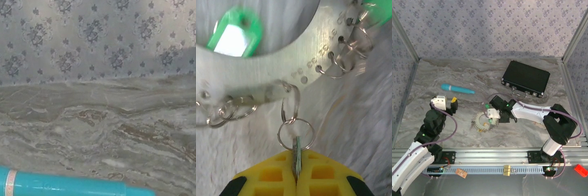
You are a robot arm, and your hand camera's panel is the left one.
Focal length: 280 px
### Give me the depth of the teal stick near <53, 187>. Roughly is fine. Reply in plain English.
The camera is 32 cm from the teal stick near <53, 187>.

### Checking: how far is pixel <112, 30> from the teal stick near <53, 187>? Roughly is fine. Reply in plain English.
Around 38 cm, point to point.

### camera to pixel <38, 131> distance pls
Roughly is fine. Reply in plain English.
It's 45 cm away.

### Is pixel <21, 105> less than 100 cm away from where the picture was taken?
Yes.

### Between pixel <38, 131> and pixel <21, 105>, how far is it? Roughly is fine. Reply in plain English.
They're about 9 cm apart.

